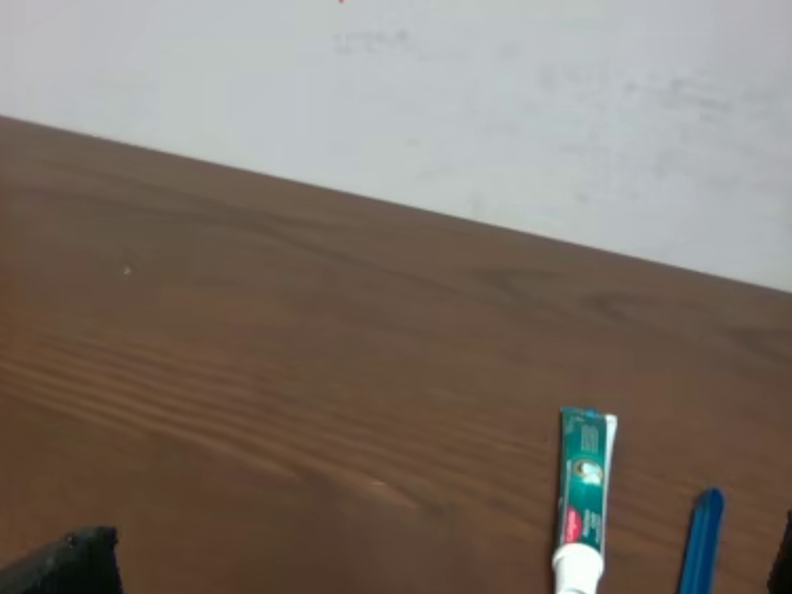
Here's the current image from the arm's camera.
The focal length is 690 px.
1. Should the hand be moved left or right to match up with the toothpaste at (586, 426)?
Right.
2. If I'm looking through this camera, how far away is the toothpaste? Round it.
~37 cm.
